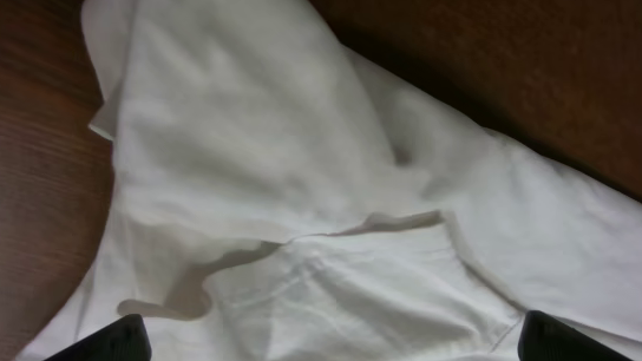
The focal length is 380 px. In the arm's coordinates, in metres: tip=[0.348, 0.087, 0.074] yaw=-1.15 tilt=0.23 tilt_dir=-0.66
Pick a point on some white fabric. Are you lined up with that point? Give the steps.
White fabric: at (348, 256)
Going straight down, the gripper lands at: (297, 209)
Gap right in the picture ≈ 0.025 m
Gap up in the picture ≈ -0.029 m
Picture right, in the arm's axes = (cos(yaw), sin(yaw)) = (cos(-1.15), sin(-1.15)) = (0.408, -0.913)
Picture up, in the arm's axes = (-sin(yaw), cos(yaw)) = (0.913, 0.408)
Move = gap right × picture right + gap up × picture up = 0.025 × (0.408, -0.913) + (-0.029) × (0.913, 0.408) = (-0.016, -0.035) m
Target = tip + move = (0.348, 0.087) + (-0.016, -0.035) = (0.332, 0.052) m
Length of the move = √((-0.016)² + (-0.035)²) = 0.038 m
Lined up (within 0.02 m)? 0.038 ≥ 0.02, so no
